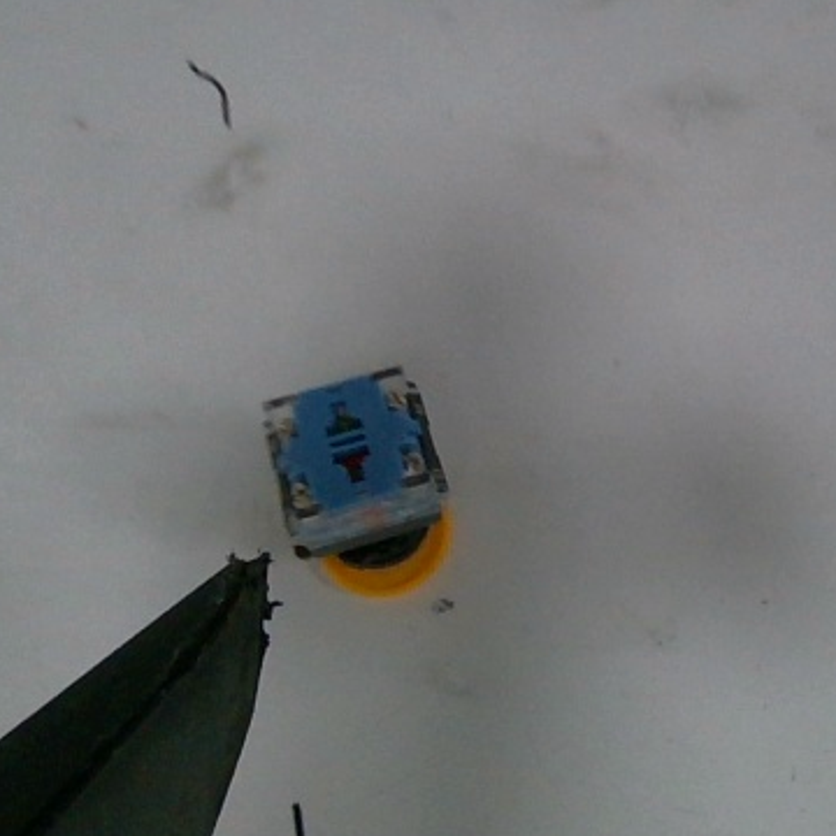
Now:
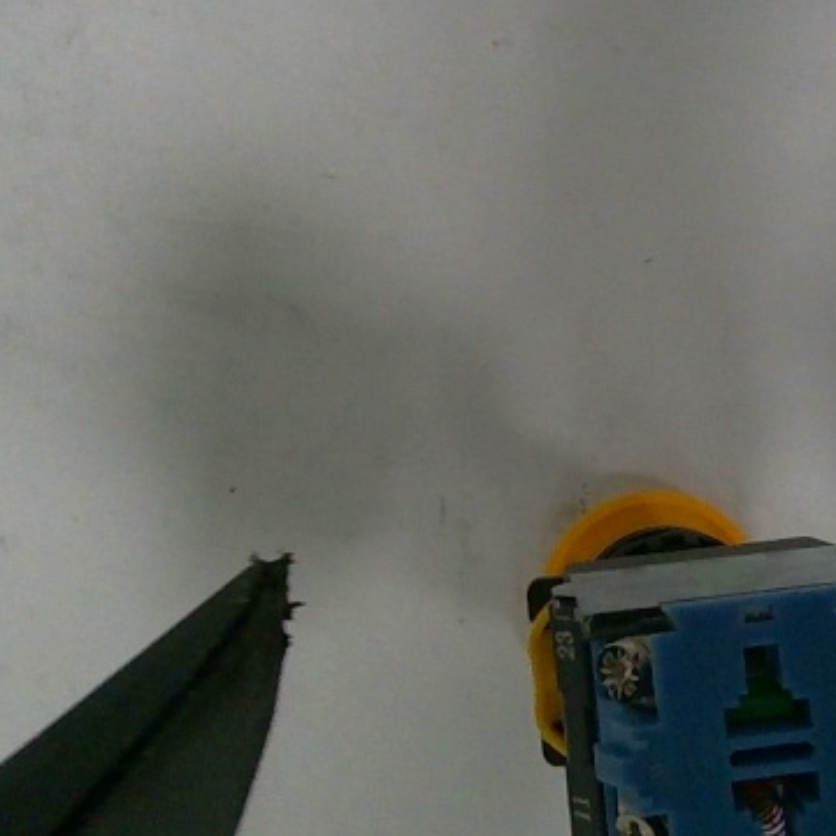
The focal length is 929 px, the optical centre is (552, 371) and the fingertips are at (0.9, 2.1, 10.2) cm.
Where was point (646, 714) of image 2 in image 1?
[296, 436]
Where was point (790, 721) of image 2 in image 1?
[354, 427]
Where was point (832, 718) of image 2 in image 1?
[372, 422]
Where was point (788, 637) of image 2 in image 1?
[349, 395]
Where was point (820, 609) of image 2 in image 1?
[361, 383]
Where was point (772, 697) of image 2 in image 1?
[346, 420]
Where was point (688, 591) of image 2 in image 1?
[306, 388]
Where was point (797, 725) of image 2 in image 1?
[357, 428]
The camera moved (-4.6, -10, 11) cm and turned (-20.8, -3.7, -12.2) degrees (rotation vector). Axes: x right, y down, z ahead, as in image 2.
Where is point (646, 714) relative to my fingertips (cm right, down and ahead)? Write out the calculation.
Same point in image 1: (296, 436)
Lens distortion: small
With the camera's turn undone = (296, 436) rotated by (20.8, 3.7, 12.2) degrees = (377, 42)
Parallax in y = 42 − 714 = -672 px
Pixels from centre = 42 − 371 = -329 px
Depth = (focal length × move down − pixels from centre × move ahead) ÷ parallax = (929 × (-10) − (-329) × 11) ÷ (-672) = (-9290 − (-3619)) ÷ (-672) = -5671 ÷ (-672) = 8.4 cm
Right of the camera = (x − centre x) × depth ÷ focal length = (646 − 552) × 8.4 ÷ 929 = 0.8 cm
Down from the camera = (y − centre y) × depth ÷ focal length = (714 − 371) × 8.4 ÷ 929 = 3.1 cm
From the fingertips = (right, down, depth) − fingertips = (0.8, 3.1, 8.4) − (0.9, 2.1, 10.2) = (-0.1, 1.0, -1.8) cm
Is that point where the fingertips would close? yes
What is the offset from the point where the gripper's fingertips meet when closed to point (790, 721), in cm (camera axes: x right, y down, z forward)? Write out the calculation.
Same point in image 1: (354, 427)
Lens distortion: small
With the camera's turn undone = (354, 427) rotated by (20.8, 3.7, 12.2) degrees = (437, 45)
Parallax in y = 45 − 721 = -676 px
Pixels from centre = 45 − 371 = -326 px
Depth = (focal length × move down − pixels from centre × move ahead) ÷ parallax = (929 × (-10) − (-326) × 11) ÷ (-676) = (-9290 − (-3586)) ÷ (-676) = -5704 ÷ (-676) = 8.4 cm
Right of the camera = (x − centre x) × depth ÷ focal length = (790 − 552) × 8.4 ÷ 929 = 2.2 cm
Down from the camera = (y − centre y) × depth ÷ focal length = (721 − 371) × 8.4 ÷ 929 = 3.2 cm
From the fingertips = (right, down, depth) − fingertips = (2.2, 3.2, 8.4) − (0.9, 2.1, 10.2) = (1.3, 1.1, -1.8) cm
Is that point where the fingertips would close? yes
